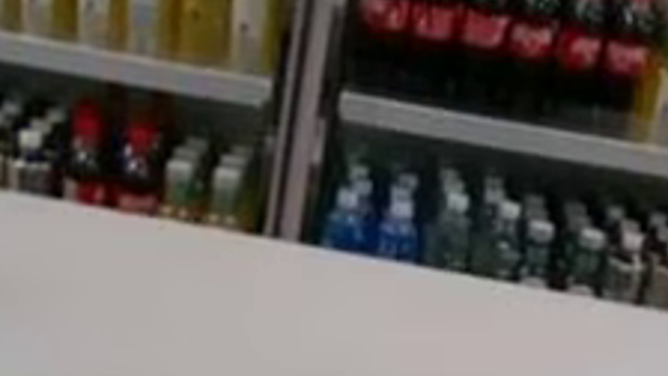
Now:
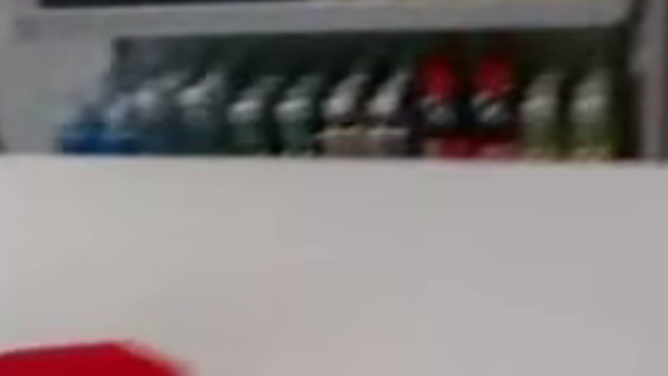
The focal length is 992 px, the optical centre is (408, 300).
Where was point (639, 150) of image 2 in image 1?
[265, 224]
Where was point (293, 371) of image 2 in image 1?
out of view
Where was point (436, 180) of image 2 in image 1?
out of view
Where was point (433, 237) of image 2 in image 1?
out of view
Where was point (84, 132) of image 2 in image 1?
out of view
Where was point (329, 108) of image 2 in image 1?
out of view
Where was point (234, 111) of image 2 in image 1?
out of view
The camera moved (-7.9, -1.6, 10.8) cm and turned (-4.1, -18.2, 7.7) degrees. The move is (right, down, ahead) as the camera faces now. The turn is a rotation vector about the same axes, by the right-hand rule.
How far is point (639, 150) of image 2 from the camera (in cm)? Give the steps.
Match in image 1: (265, 224)
Lens distortion: small
Corrected for the turn = (265, 224) rotated by (4.1, 18.2, -7.7) degrees = (568, 150)
Shift in x = 568 - 639 = -71 px
Pixels from centre = 568 - 408 = 160 px
Depth = (focal length · move right - pixels from centre · move ahead) / shift = (992 · (-7.9) - 160 · 10.8) / (-71) = (-7836.8 - 1728) / (-71) = -9564.8 / (-71) = 134.7 cm
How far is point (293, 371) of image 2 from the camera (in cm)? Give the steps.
Match in image 1: out of view, so can't triangulate
Depth by eye ≈ 40.0 cm
